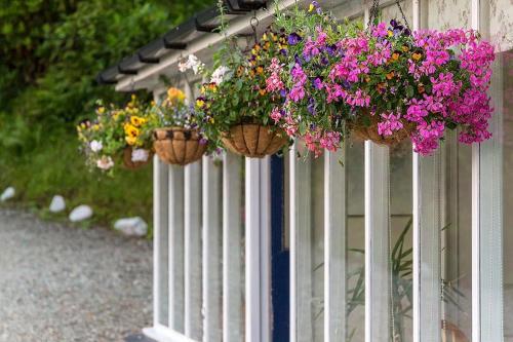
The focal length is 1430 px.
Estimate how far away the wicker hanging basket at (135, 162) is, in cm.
1100.4
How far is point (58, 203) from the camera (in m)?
25.026
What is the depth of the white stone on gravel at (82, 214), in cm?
2443.3
